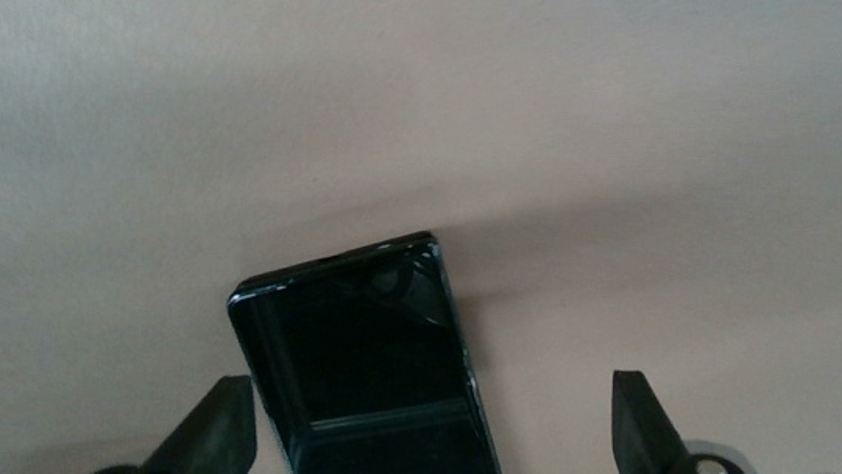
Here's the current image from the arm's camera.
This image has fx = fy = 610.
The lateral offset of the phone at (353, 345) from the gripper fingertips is 1.2 in to the left.
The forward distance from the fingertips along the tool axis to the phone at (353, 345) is 1.5 in.
